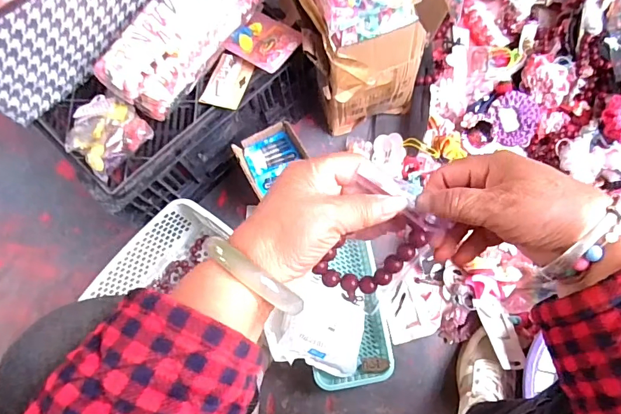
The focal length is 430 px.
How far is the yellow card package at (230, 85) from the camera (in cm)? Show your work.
Opposite edges: (240, 58), (216, 107)
True size ≈ 8.0 cm
Apparent size = sqrt((240 - 216)^2 + (107 - 58)^2) = 55 px
Distance = focal length * true size / apparent size = 430 * 8.0 / 55 = 62.5 cm
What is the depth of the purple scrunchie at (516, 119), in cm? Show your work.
Opposite edges: (513, 90), (513, 147)
True size ≈ 10.9 cm
Apparent size = 147 - 90 = 57 px
Distance = focal length * true size / apparent size = 430 * 10.9 / 57 = 82.2 cm
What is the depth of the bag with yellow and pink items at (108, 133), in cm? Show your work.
Opposite edges: (80, 156), (132, 106)
True size ≈ 10.0 cm
Apparent size = sqrt((132 - 80)^2 + (156 - 106)^2) = 72 px
Distance = focal length * true size / apparent size = 430 * 10.0 / 72 = 59.7 cm
